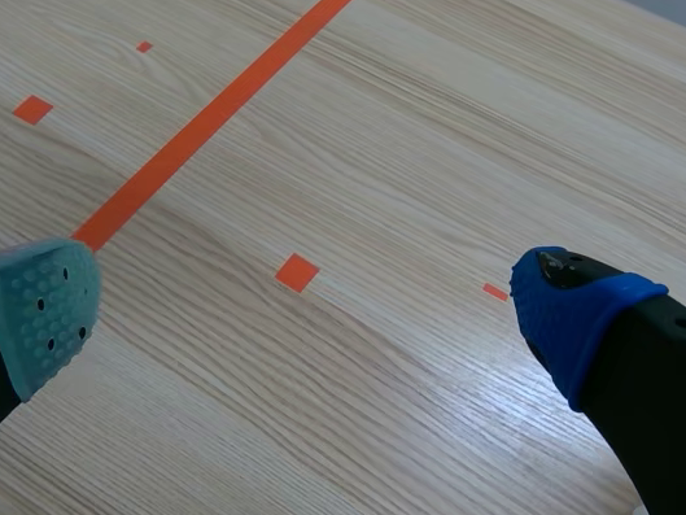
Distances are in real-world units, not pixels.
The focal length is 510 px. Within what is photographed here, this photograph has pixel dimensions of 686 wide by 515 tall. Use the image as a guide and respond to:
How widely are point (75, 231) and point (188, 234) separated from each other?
0.067m

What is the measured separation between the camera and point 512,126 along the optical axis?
373mm

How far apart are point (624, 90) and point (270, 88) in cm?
28.3

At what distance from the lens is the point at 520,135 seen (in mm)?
369

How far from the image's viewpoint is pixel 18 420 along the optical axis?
0.842 ft

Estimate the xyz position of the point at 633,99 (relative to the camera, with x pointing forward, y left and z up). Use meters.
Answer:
(0.397, -0.233, 0.127)

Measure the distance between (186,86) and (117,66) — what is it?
0.176 ft

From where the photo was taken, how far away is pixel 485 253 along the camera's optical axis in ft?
1.060

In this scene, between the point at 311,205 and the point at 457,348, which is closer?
the point at 457,348

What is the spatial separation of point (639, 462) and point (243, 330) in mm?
233

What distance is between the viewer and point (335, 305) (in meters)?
0.299

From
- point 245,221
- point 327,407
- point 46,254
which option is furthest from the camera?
point 245,221

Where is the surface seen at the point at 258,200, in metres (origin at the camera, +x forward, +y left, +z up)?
(0.326, 0.054, 0.037)

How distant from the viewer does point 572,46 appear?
418 mm

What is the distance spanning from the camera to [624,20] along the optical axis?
441 millimetres

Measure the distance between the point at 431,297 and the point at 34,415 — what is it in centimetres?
22.2

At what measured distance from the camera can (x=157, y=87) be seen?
360 mm

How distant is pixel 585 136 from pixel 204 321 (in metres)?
0.302

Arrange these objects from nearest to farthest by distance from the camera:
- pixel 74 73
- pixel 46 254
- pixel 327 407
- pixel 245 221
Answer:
pixel 46 254 → pixel 327 407 → pixel 245 221 → pixel 74 73

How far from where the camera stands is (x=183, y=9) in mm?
397

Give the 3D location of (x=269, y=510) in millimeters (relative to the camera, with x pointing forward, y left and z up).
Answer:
(249, 36, -124)

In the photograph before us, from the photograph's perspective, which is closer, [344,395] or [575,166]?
[344,395]
